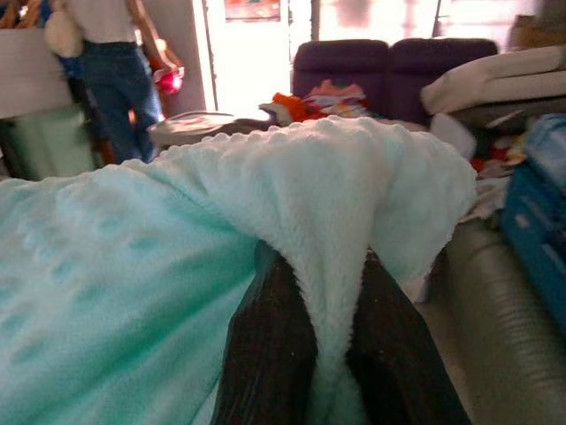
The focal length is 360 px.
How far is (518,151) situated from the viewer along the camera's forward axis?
44.20 inches

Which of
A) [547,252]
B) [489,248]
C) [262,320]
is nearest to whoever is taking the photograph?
[262,320]

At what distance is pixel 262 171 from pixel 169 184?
4.6cm

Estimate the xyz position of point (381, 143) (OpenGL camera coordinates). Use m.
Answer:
(0.033, 0.022, -0.120)

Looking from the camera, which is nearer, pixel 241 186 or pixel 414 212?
pixel 241 186

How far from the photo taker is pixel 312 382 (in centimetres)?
6.0

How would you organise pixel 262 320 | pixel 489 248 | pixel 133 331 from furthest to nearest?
pixel 489 248, pixel 133 331, pixel 262 320

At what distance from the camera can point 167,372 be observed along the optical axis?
0.081 m

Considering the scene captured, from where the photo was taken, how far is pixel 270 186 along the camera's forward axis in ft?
0.272

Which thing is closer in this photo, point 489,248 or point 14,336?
point 14,336

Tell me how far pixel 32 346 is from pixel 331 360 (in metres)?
0.073

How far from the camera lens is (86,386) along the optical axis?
80 millimetres

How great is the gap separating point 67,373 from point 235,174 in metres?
0.060

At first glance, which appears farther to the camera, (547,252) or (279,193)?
(547,252)

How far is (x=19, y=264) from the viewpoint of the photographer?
0.377 ft

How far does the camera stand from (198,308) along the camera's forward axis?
9.4 centimetres

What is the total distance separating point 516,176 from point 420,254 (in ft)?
3.028

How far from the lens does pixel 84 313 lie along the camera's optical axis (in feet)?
0.293

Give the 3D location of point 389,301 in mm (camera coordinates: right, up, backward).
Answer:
(19, -16, -64)

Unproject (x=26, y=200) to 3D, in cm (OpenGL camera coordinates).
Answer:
(-11.1, 0.4, -15.5)

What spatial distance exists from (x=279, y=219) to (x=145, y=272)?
0.044 metres

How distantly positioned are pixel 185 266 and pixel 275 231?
35 mm

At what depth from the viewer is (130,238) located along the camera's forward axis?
10.5cm
